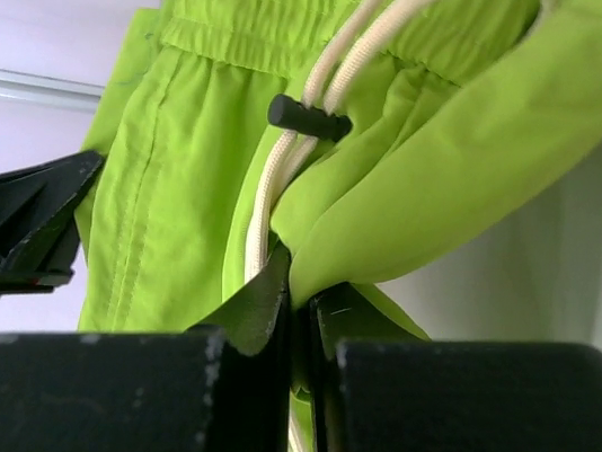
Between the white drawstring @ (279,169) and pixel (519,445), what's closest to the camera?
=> Pixel (519,445) is closer.
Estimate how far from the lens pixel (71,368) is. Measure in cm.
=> Looks like 3.4 cm.
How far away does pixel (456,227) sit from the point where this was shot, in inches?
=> Somewhere near 5.2 in.
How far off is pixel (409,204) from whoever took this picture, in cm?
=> Close to 12.2 cm.
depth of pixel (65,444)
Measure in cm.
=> That's 3.1 cm.
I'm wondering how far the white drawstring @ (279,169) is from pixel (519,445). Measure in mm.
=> My estimate is 120 mm.
